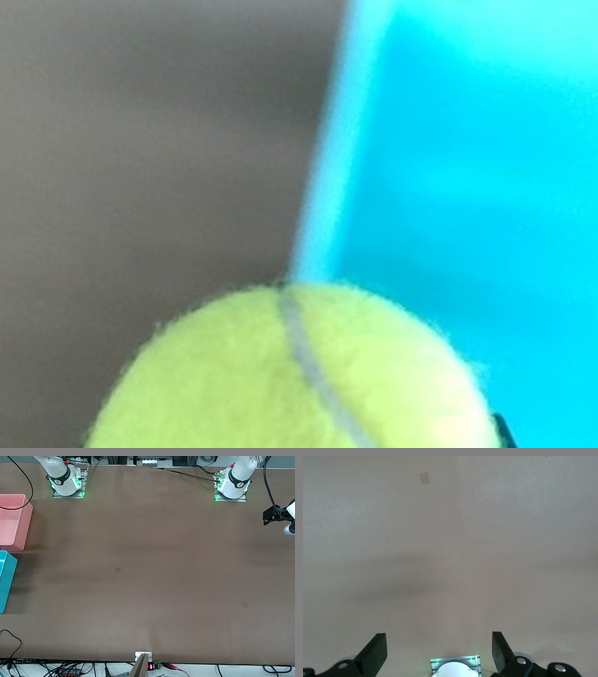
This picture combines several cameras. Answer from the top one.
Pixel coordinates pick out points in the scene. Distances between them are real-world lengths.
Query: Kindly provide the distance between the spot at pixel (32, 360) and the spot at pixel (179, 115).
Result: 119mm.
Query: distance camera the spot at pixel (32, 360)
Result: 341mm.
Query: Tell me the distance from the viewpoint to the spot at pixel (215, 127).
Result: 308mm.
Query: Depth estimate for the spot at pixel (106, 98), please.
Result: 307mm.
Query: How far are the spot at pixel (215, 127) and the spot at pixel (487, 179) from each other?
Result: 105mm.
